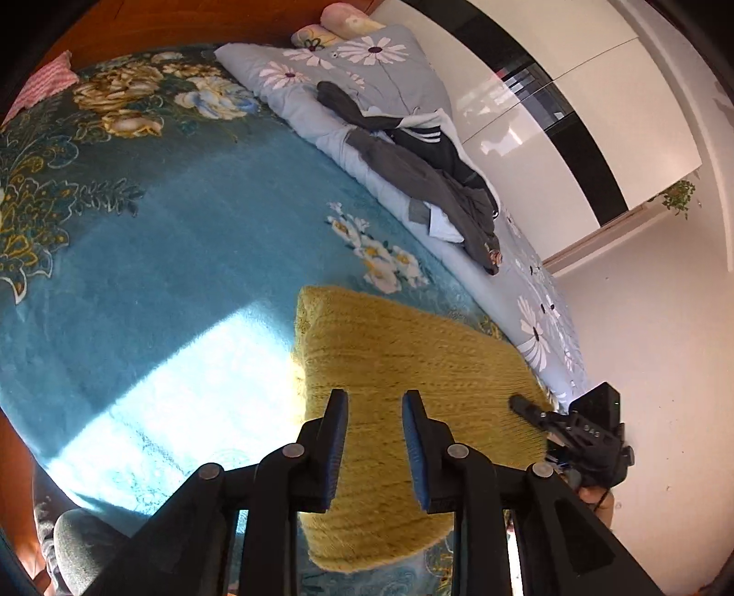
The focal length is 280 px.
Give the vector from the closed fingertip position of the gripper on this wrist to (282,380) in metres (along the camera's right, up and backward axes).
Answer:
(-0.091, -0.024, -0.146)

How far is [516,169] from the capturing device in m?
1.436

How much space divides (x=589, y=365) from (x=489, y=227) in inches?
90.82

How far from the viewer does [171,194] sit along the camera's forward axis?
256 mm

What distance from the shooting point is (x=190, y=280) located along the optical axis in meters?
0.245

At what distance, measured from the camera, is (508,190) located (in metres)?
1.549

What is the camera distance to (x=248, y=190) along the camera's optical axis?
34.3 centimetres

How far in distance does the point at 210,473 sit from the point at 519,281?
957 millimetres

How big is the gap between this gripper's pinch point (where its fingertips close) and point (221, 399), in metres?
0.172

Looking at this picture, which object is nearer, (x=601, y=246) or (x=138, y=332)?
(x=138, y=332)

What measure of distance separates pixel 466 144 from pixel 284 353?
69.31 inches

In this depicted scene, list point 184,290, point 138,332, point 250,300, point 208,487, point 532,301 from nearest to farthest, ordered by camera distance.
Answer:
point 208,487 < point 138,332 < point 184,290 < point 250,300 < point 532,301

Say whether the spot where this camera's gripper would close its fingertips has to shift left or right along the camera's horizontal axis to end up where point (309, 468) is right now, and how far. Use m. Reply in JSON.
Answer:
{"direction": "left", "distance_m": 0.018}

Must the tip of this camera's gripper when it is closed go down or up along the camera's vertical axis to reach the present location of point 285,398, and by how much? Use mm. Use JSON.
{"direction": "down", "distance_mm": 41}

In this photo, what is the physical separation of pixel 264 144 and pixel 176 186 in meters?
0.207

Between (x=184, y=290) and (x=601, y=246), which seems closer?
(x=184, y=290)

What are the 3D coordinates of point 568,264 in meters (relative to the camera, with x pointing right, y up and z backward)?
(2.580, 0.765, -2.981)

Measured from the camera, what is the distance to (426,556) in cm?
27.8

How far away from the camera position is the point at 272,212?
1.180 feet

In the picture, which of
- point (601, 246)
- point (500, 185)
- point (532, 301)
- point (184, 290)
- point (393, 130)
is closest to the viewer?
point (184, 290)

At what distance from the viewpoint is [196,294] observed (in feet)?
0.804

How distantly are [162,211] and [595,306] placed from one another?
336.0 cm

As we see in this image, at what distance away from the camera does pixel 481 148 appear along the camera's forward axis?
55.97 inches

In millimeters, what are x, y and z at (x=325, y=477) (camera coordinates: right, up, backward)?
(-13, -44, -70)

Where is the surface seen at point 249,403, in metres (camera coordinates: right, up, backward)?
(-0.116, -0.077, -0.243)

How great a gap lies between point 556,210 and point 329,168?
1.758 metres

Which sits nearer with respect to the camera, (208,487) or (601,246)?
(208,487)
